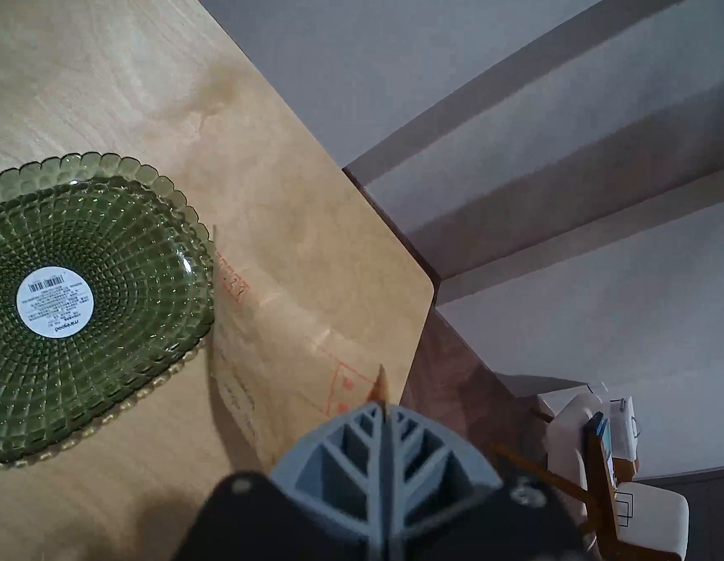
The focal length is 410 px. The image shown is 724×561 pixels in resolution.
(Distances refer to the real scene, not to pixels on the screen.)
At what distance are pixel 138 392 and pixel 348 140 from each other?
4.488ft

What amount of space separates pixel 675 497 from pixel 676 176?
4.863 ft

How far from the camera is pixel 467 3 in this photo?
1.07 m

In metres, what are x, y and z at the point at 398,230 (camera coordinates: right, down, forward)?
(0.170, -0.235, 1.904)

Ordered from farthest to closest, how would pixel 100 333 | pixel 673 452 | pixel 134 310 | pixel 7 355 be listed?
pixel 673 452, pixel 134 310, pixel 100 333, pixel 7 355

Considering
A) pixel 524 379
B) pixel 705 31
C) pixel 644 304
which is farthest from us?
pixel 524 379

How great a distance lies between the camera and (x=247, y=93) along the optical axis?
40.8 cm

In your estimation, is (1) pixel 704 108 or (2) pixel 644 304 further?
(2) pixel 644 304

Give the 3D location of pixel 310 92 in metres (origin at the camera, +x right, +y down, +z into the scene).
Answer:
(-0.183, -0.658, 1.401)

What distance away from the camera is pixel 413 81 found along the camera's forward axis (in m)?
1.27

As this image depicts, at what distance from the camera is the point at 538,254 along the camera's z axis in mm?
1669

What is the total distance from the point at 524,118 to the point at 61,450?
5.160 ft

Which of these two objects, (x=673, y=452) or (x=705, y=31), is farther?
(x=673, y=452)

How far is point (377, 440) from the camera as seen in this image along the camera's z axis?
0.10m

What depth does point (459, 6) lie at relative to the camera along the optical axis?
108.4 cm

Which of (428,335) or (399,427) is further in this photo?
(428,335)

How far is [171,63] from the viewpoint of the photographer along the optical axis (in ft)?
1.15

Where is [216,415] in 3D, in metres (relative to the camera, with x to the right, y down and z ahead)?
(-0.105, 0.097, 0.287)

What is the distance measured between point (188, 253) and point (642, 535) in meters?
2.10

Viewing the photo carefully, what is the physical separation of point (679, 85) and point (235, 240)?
1.54 m

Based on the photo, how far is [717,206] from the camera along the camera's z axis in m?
1.19

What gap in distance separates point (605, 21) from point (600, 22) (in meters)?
0.02

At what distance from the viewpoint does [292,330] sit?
16.3cm
